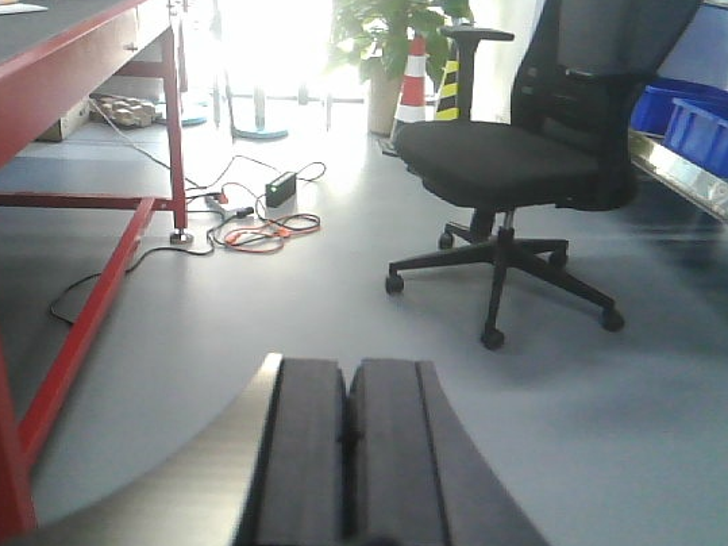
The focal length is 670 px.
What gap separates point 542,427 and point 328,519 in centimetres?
146.7

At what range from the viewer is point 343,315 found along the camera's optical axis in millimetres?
1788

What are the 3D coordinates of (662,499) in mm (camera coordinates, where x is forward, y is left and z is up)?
(1321, -572, -434)

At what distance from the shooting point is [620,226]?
244.2cm

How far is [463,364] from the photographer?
1.640 meters

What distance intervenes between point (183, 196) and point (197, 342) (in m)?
0.613

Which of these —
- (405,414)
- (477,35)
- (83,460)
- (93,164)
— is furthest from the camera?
(93,164)

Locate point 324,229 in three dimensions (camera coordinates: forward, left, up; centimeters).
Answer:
(224.8, 13.2, 15.0)

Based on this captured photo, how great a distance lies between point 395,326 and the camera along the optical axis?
5.779 ft

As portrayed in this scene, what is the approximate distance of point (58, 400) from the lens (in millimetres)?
1233

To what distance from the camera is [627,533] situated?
1243 millimetres

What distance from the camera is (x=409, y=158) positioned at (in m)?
1.780

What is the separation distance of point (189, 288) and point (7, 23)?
89.4 centimetres

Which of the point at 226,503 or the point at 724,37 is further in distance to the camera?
the point at 724,37

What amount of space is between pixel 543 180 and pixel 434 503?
5.096 ft

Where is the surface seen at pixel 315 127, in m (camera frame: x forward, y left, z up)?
(3.185, 0.233, 0.702)

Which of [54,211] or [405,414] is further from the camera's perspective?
[54,211]

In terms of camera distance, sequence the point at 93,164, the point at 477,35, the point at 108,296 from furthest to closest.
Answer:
the point at 93,164 > the point at 477,35 > the point at 108,296

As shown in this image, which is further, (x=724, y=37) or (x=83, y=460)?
(x=724, y=37)

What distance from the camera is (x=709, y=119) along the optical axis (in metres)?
1.976

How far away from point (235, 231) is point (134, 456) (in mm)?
1016

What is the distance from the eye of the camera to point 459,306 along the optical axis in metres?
1.877

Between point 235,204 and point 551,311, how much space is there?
1160 mm
